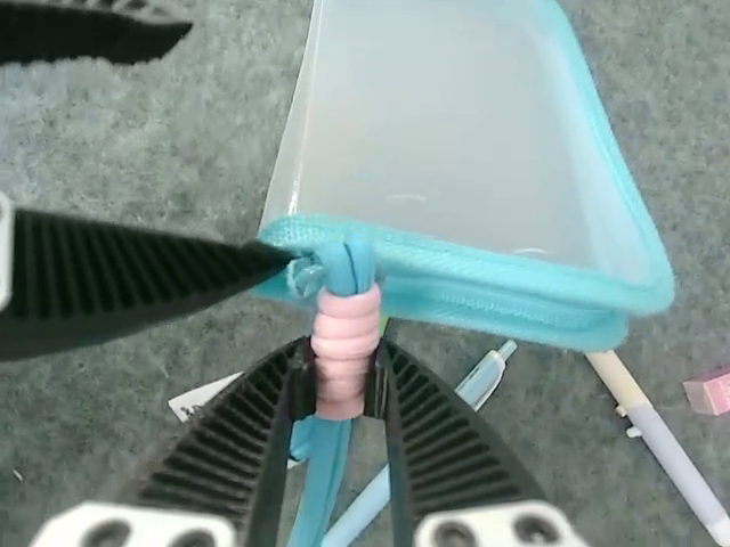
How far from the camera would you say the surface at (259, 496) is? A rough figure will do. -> Approx. 8 cm
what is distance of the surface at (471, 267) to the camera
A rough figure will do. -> Approx. 15 cm
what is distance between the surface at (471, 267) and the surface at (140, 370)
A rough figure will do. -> Approx. 16 cm
